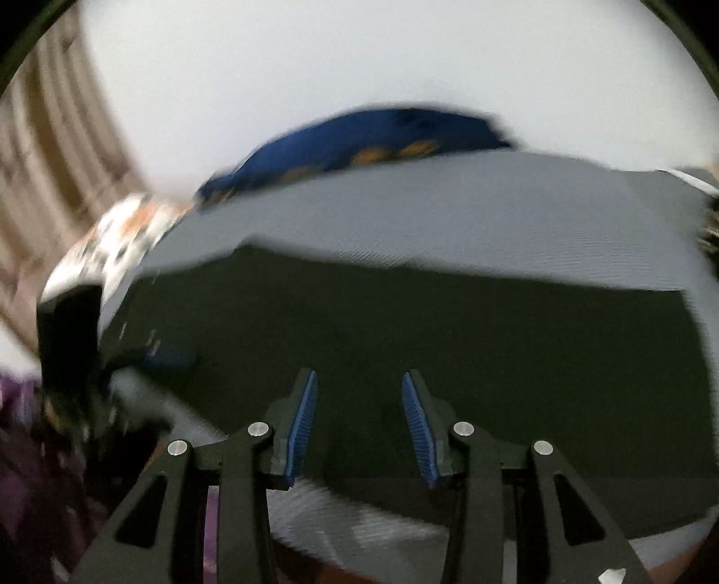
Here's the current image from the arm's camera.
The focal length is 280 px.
Operator: Length of the straight line joining the spot at pixel column 312, row 82 and the spot at pixel column 302, row 390? Report lengths in inches.
Robot: About 25.6 inches
Operator: Determine whether the spot at pixel column 312, row 82 is located at a distance greater than 10 inches from the camera.
Robot: Yes
Operator: camera to the spot at pixel column 495, row 346 distance pls
Report lengths in inches.
Robot: About 6.6 inches
Operator: How far into the scene is the spot at pixel column 315, row 117, counting from the camera? Report lengths in inches.
Robot: About 21.3 inches
Operator: what is distance of the spot at pixel column 316, row 151 to the camera
Report lengths in inches.
Robot: About 19.8 inches
Operator: Farther one, the spot at pixel column 492, row 188 or the spot at pixel column 511, row 211?
Robot: The spot at pixel column 492, row 188
